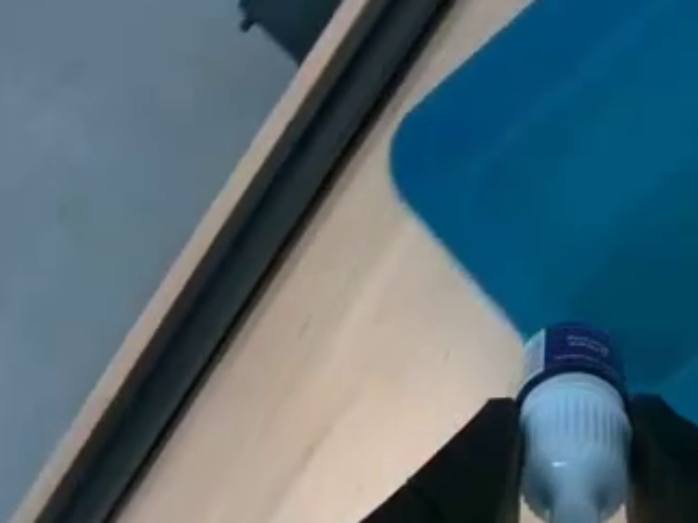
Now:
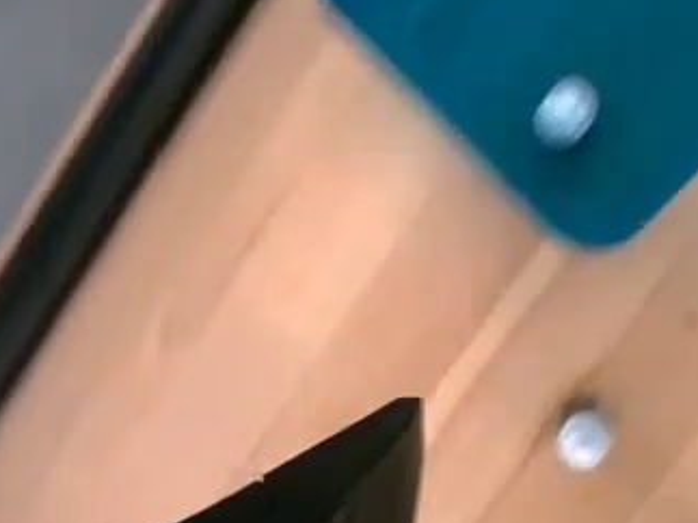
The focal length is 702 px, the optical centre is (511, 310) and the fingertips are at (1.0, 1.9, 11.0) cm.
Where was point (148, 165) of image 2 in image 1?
[198, 387]
